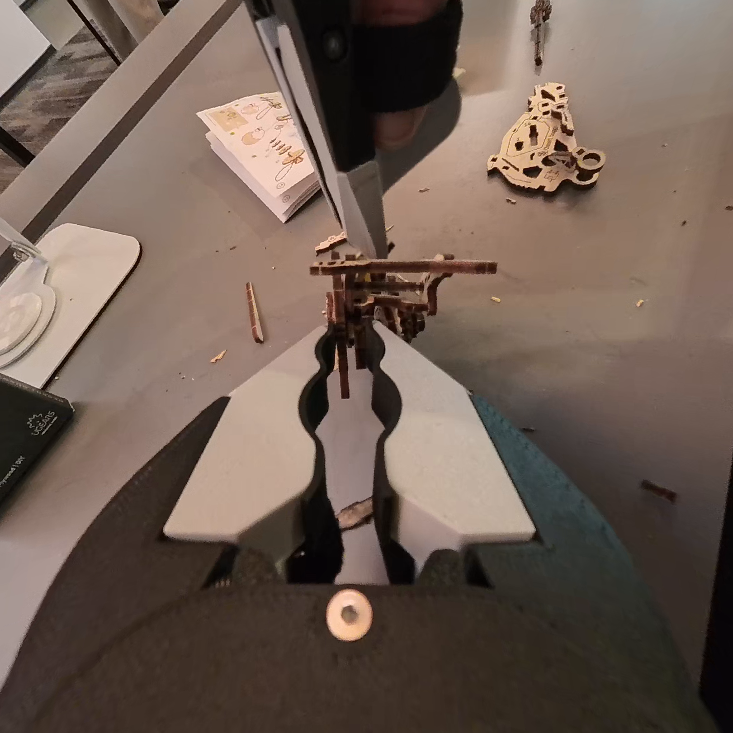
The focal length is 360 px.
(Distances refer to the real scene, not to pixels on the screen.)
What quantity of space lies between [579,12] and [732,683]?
0.387 metres

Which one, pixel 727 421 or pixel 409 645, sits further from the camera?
pixel 727 421

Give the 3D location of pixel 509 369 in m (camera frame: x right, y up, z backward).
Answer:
(0.067, -0.001, -0.175)

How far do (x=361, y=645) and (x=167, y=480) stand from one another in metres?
0.047

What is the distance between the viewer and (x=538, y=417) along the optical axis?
0.162m

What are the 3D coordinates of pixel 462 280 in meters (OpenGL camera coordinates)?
(0.053, 0.048, -0.203)

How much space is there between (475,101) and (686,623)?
0.308m

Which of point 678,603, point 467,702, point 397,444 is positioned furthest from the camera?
point 678,603

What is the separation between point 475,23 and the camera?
0.992 ft

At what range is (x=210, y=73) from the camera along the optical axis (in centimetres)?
42.5

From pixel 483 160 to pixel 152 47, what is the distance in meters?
0.610

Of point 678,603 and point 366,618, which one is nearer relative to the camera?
point 366,618

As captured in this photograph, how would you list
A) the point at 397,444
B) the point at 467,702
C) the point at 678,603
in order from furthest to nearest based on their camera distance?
the point at 678,603 → the point at 397,444 → the point at 467,702

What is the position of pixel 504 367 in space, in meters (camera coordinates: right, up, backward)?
(0.065, 0.000, -0.176)

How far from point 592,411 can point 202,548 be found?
0.156 metres

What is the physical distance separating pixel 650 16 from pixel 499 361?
26.8 centimetres

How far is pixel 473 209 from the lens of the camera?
221 millimetres

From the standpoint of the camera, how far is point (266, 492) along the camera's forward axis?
0.070 metres

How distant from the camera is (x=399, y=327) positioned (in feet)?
0.506

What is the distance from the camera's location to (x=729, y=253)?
168mm

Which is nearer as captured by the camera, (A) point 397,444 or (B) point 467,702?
(B) point 467,702

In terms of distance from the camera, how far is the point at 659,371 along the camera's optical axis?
0.157 m

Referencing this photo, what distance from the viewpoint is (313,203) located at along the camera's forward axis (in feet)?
0.879
